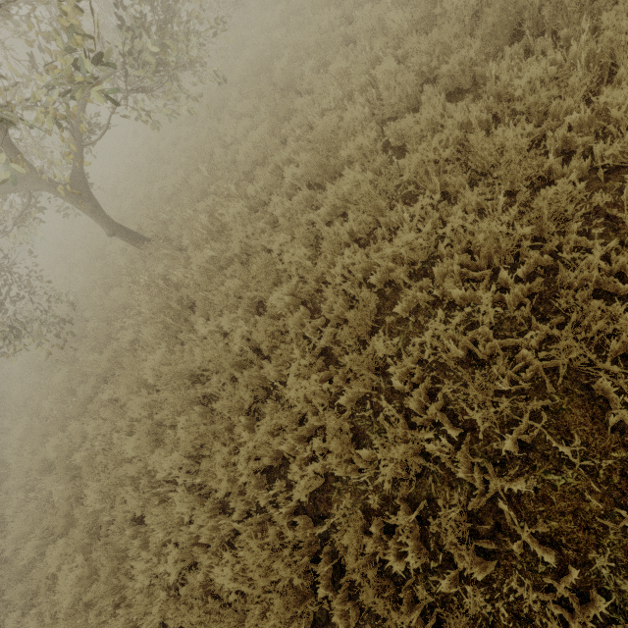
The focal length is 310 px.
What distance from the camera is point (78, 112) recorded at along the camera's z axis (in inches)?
288

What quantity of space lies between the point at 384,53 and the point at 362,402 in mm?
6826

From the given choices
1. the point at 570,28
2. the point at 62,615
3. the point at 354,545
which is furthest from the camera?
the point at 62,615

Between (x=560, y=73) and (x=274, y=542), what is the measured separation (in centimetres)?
655

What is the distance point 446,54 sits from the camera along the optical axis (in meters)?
5.08

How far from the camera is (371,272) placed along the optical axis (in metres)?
4.34

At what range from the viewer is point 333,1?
7.79 metres

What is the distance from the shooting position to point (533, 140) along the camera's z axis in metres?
4.00

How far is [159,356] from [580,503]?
22.1 feet

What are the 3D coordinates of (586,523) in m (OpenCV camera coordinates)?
(2.21, 1.70, 2.55)

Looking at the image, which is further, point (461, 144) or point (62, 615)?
point (62, 615)

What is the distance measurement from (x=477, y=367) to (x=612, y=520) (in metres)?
1.52

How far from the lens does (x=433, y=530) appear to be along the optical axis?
10.2ft

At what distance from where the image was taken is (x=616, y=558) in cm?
239

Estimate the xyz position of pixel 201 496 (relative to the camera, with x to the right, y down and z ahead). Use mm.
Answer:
(-1775, 2876, 4961)

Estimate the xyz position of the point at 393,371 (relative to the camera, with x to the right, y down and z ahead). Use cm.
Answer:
(96, 69, 377)

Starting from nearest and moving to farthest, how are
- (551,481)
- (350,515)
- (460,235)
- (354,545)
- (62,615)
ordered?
1. (551,481)
2. (354,545)
3. (350,515)
4. (460,235)
5. (62,615)

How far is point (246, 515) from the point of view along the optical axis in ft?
14.5

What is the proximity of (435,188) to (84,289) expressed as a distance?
11.7m

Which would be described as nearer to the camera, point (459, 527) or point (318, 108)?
point (459, 527)

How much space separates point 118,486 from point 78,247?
12843mm

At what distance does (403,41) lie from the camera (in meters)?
5.97

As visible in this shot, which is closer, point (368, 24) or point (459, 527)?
point (459, 527)
